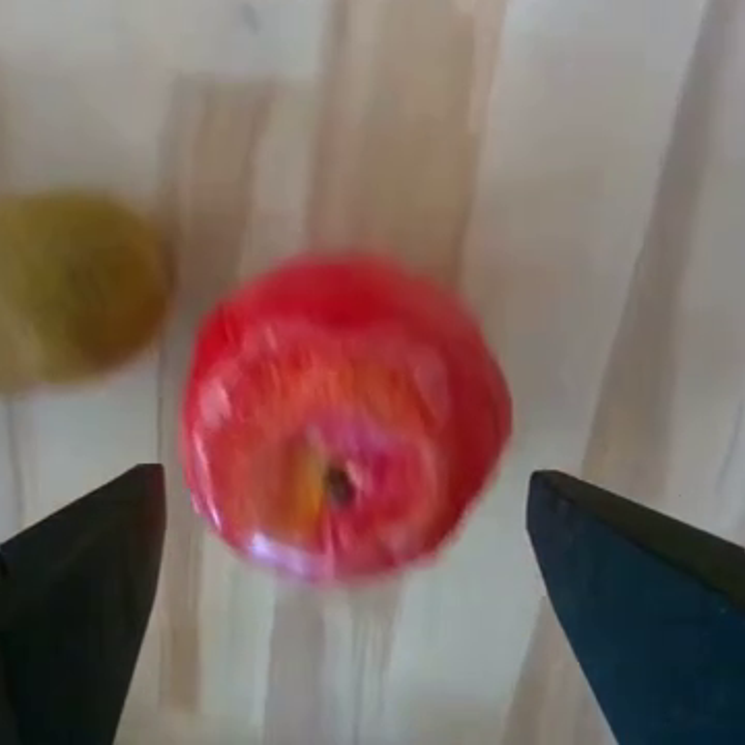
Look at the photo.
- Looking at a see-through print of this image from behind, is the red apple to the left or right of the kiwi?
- Left.
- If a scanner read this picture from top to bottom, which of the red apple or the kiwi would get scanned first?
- The kiwi.
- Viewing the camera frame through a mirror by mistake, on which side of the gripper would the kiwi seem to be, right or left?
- Right.
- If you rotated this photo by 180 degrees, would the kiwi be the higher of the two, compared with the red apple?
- No.
